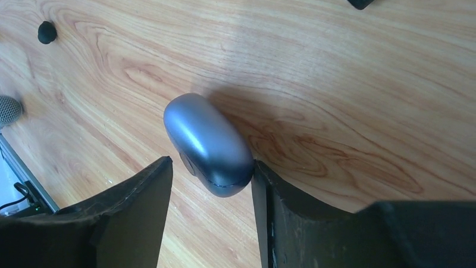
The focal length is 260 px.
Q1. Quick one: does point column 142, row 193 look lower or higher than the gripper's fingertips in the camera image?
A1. Lower.

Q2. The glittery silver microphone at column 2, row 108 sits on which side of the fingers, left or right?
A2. Left.

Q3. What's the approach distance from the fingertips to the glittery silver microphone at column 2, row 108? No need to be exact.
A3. 0.21m.

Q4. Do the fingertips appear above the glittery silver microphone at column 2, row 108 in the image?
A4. No.

